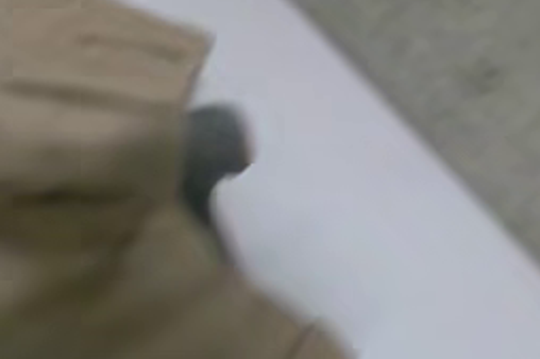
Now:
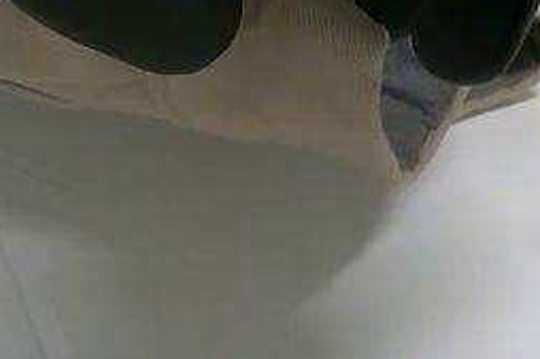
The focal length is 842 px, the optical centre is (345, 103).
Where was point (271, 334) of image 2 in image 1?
out of view
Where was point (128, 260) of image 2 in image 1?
out of view
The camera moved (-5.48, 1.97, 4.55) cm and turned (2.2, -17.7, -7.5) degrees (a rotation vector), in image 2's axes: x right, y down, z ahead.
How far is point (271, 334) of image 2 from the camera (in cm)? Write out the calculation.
Match in image 1: out of view, so can't triangulate
Depth by eye ≈ 21.0 cm
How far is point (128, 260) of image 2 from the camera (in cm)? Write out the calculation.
Match in image 1: out of view, so can't triangulate
Depth by eye ≈ 19.9 cm
